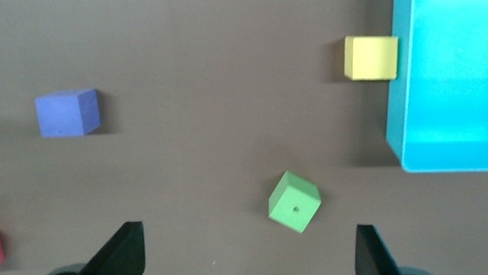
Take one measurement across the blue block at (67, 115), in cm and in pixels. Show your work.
Physical size ≈ 6.6 cm
Edge pixels: (65, 91), (70, 136)
Size in the image = √((70 - 65)² + (136 - 91)²) = 45 px
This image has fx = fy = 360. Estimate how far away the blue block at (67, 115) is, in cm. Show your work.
Distance = focal length × physical size / size in the image = 360 × 6.6 / 45 = 52.8 cm
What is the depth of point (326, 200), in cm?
62.2
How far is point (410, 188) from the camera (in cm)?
62.1
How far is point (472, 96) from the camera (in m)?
0.59
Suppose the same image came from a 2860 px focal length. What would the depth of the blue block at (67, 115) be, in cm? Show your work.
Distance = focal length × physical size / size in the image = 2860 × 6.6 / 45 = 419.5 cm
